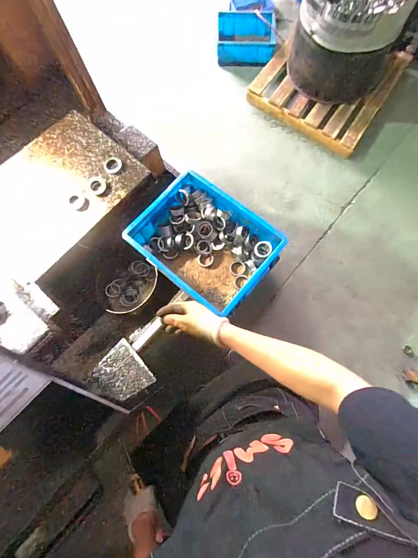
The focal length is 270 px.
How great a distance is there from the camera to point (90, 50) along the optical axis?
1592 millimetres

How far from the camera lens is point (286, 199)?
5.362 feet

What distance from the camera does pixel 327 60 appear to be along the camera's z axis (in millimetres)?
1401

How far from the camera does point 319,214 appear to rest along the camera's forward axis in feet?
5.24

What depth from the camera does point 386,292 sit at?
1.42 metres

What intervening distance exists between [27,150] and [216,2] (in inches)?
79.87

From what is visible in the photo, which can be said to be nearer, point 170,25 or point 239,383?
point 239,383

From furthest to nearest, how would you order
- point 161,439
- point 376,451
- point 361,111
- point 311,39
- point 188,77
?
point 188,77 → point 361,111 → point 311,39 → point 161,439 → point 376,451

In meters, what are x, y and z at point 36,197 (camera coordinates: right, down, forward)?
(-0.449, -0.213, 0.736)

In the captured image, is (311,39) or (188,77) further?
(188,77)

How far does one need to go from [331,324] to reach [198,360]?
104.6 cm

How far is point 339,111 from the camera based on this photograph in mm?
1584

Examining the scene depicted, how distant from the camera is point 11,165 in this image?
76.9cm

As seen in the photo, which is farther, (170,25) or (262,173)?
(170,25)

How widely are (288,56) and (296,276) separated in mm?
1374

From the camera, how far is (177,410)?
2.114ft

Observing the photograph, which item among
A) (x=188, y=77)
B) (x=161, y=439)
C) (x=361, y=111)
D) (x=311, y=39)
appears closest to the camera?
(x=161, y=439)

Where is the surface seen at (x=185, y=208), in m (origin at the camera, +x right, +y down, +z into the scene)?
(-0.060, -0.192, 0.742)

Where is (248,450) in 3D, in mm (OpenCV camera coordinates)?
(60, 250, 385)

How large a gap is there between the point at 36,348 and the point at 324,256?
1359mm

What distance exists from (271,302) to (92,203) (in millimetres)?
1070

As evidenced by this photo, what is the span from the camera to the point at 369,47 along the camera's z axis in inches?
52.20

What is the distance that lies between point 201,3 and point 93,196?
2086 millimetres
